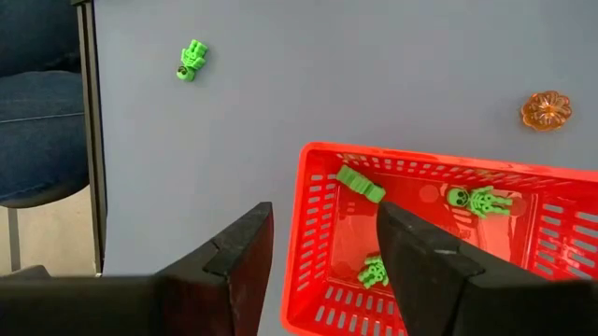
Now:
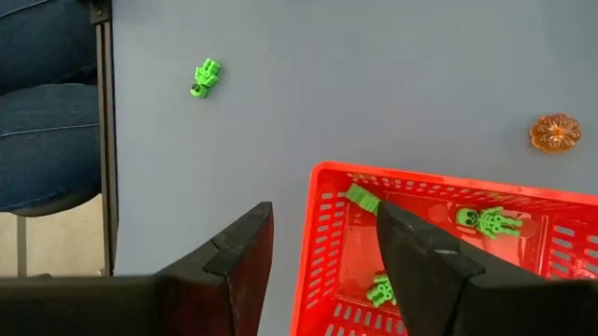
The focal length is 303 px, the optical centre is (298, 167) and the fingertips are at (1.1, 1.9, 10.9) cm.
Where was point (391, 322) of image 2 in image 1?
[382, 303]
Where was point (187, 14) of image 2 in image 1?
out of view
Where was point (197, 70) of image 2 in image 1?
[183, 52]
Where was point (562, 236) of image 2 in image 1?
[551, 214]
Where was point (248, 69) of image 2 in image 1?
[235, 50]
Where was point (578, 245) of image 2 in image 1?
[567, 221]
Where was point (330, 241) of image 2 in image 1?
[320, 223]
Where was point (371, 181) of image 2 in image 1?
[361, 162]
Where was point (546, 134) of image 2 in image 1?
[537, 112]
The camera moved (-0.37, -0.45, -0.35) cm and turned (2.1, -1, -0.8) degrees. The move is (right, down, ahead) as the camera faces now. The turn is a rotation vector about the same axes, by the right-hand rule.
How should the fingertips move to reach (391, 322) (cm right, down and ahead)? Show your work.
Match in image 1: (382, 303)
Lens distortion: small
Without the rotation = (382, 303) rotated by (-2.1, 1, 0.8) degrees = (387, 319)
Parallax in x = 387 − 391 = -4 px, too small to triangulate
Estimated depth ≈ 20.1 cm
Right of the camera = (x − centre x) × depth / focal length = (391 − 298) × 20.1 / 303 = 6.2 cm
Down from the camera = (y − centre y) × depth / focal length = (322 − 167) × 20.1 / 303 = 10.3 cm
Offset = (right, down, depth) − fingertips = (6.2, 10.3, 20.1) − (1.1, 1.9, 10.9) = (5.1, 8.4, 9.2) cm
Between the fingers? no
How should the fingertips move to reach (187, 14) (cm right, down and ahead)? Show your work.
Match in image 1: out of view, so can't triangulate
Estimated depth ≈ 27.8 cm
Right of the camera ≈ -10.3 cm
Down from the camera ≈ -14.2 cm
Offset = (right, down, depth) − fingertips = (-10.3, -14.2, 27.8) − (1.1, 1.9, 10.9) = (-11.4, -16.1, 16.9) cm
Between the fingers? no
